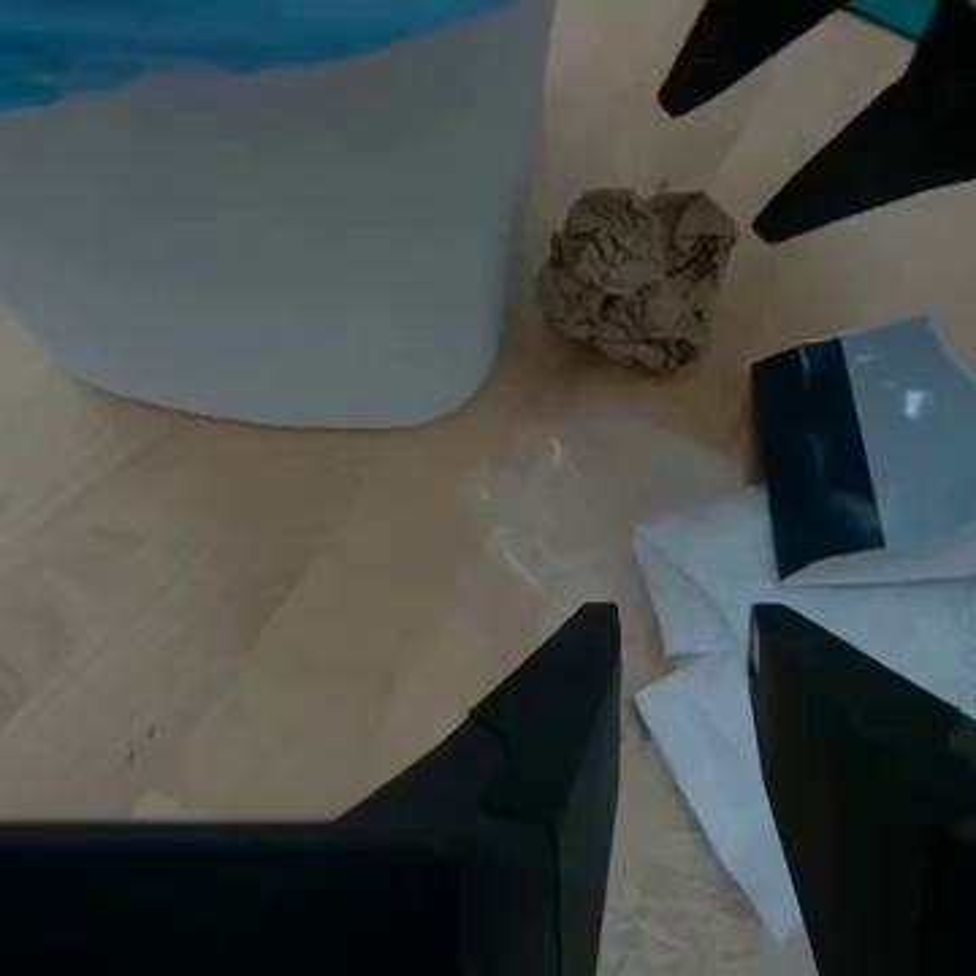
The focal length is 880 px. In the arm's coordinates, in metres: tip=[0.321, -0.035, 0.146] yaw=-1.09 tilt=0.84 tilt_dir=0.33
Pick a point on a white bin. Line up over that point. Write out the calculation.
White bin: pixel (237, 231)
Where the gripper would land: (565, 810)
Gap right in the picture ≈ -0.080 m
Gap up in the picture ≈ 0.094 m
Picture right, in the arm's axes = (cos(yaw), sin(yaw)) = (cos(-1.09), sin(-1.09)) = (0.462, -0.887)
Picture up, in the arm's axes = (-sin(yaw), cos(yaw)) = (0.887, 0.462)
Move = gap right × picture right + gap up × picture up = -0.080 × (0.462, -0.887) + 0.094 × (0.887, 0.462) = (0.046, 0.114) m
New position = tip + move = (0.321, -0.035) + (0.046, 0.114) = (0.367, 0.079) m
Distance to move = √(0.046² + 0.114²) = 0.123 m
Lined up already (within 0.02 m)? 0.123 ≥ 0.02, so no
